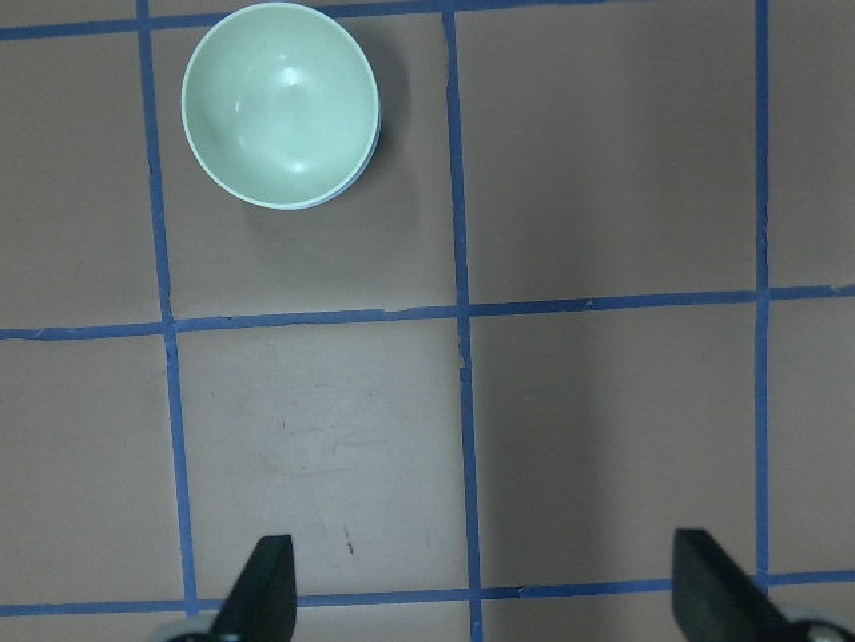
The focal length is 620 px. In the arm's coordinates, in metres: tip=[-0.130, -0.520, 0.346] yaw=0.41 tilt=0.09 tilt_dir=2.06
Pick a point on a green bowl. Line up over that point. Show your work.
Green bowl: at (281, 100)
Spot straight below the gripper: (453, 381)
Offset right in the image ≈ -0.129 m
Offset up in the image ≈ 0.225 m
Image right, in the arm's axes = (cos(yaw), sin(yaw)) = (cos(0.41), sin(0.41)) = (0.917, 0.399)
Image up, in the arm's axes = (-sin(yaw), cos(yaw)) = (-0.399, 0.917)
Move = offset right × image right + offset up × image up = -0.129 × (0.917, 0.399) + 0.225 × (-0.399, 0.917) = (-0.208, 0.155) m
Target = tip + move = (-0.130, -0.520) + (-0.208, 0.155) = (-0.338, -0.365) m
Distance to move = √((-0.208)² + 0.155²) = 0.259 m
Lined up before moving (within 0.02 m)? 0.259 ≥ 0.02, so no
